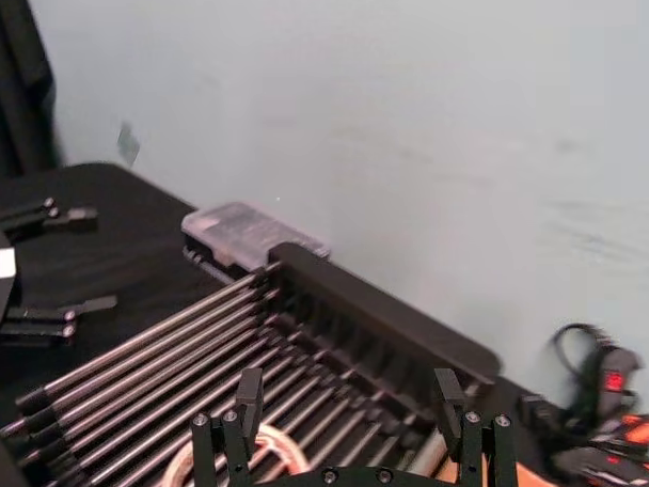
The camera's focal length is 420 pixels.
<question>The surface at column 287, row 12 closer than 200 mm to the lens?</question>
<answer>no</answer>
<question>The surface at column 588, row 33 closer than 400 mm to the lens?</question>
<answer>yes</answer>
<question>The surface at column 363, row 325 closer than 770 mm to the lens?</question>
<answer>yes</answer>
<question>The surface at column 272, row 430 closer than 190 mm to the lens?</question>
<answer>no</answer>
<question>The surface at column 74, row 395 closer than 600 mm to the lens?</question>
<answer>yes</answer>
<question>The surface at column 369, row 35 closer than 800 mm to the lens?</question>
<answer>yes</answer>
